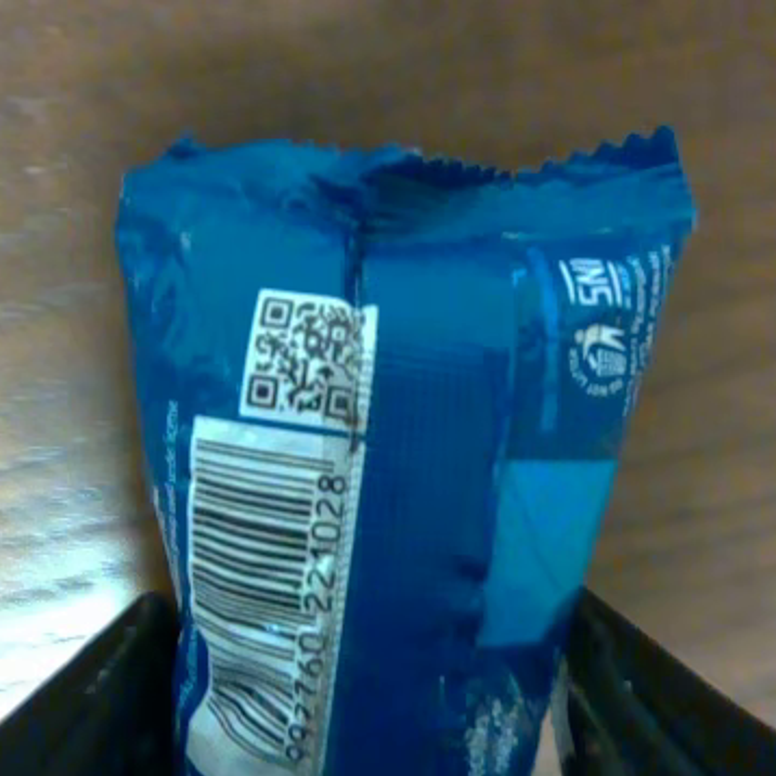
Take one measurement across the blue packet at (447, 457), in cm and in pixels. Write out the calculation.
True size ~ 4.7 cm
Endpoints: (149, 467), (617, 452)
Apparent size = sqrt((617 - 149)**2 + (467 - 452)**2) = 468 px
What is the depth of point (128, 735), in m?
0.076
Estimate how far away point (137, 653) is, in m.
0.079
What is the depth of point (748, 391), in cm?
9.5
